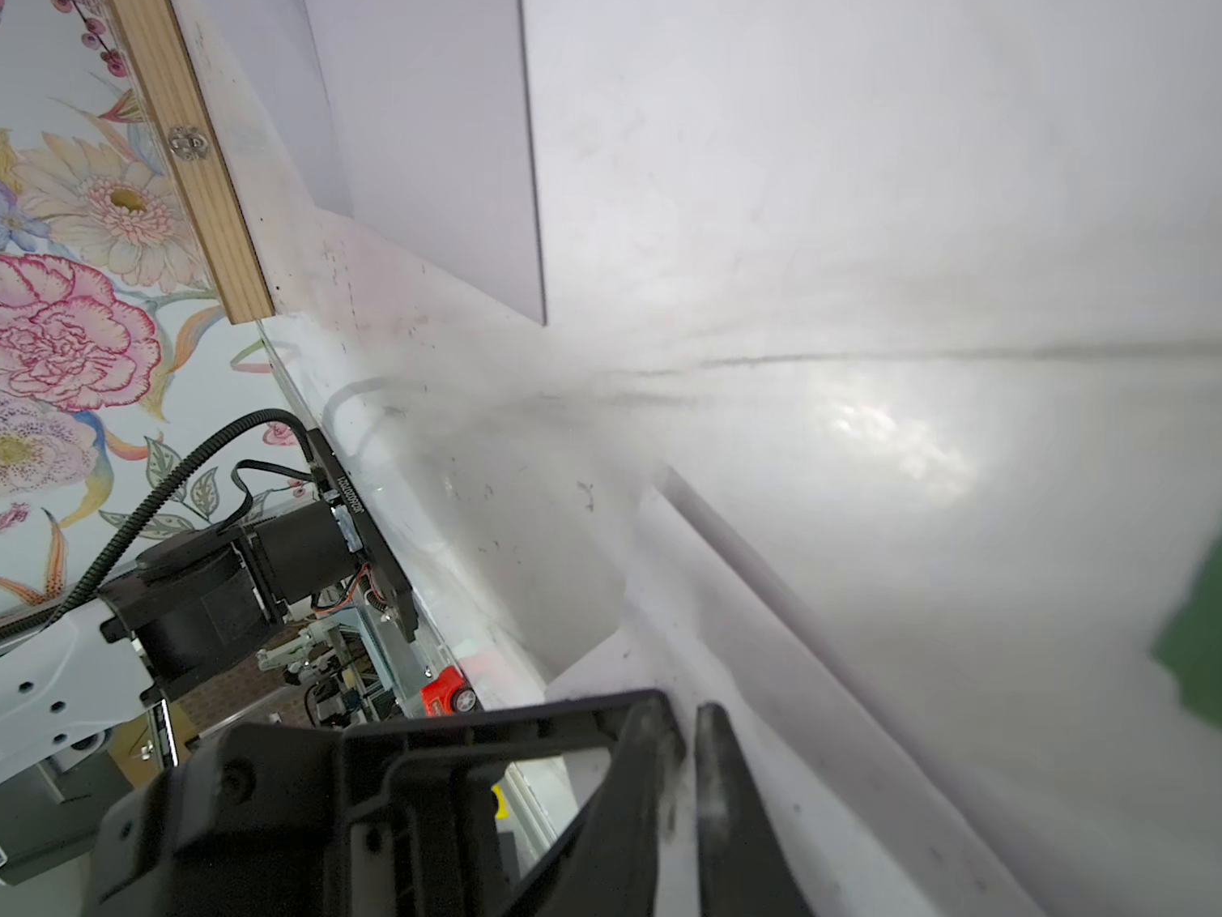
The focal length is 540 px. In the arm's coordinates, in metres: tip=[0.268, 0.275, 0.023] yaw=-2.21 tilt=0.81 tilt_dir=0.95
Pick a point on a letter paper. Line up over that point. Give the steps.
Letter paper: at (789, 705)
Where the gripper would land: (737, 684)
Error right in the picture ≈ 0.012 m
Error up in the picture ≈ 0.005 m, ignoring height (the point only appears below the landing spot because of the viewpoint)
Picture right, in the arm's axes = (cos(yaw), sin(yaw)) = (cos(-2.21), sin(-2.21)) = (-0.597, -0.803)
Picture up, in the arm's axes = (-sin(yaw), cos(yaw)) = (0.803, -0.597)
Move = error right · picture right + error up · picture up = 0.012 · (-0.597, -0.803) + 0.005 · (0.803, -0.597) = (-0.003, -0.013) m
Target = tip + move = (0.268, 0.275) + (-0.003, -0.013) = (0.265, 0.262) m
Distance to move = √((-0.003)² + (-0.013)²) = 0.013 m
Lined up before moving (within 0.02 m)? 0.013 < 0.02, so yes
